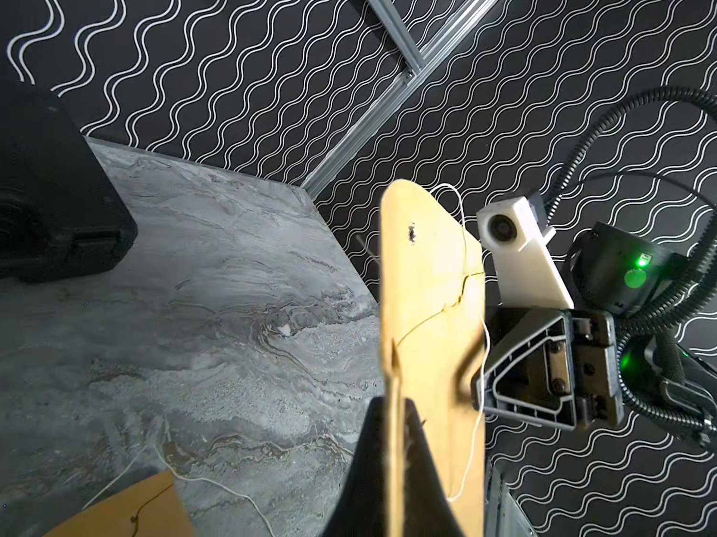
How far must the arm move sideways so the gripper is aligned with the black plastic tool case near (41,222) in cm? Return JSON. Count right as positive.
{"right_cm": -27.3}
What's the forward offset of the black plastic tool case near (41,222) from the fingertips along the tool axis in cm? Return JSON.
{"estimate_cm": 16.1}
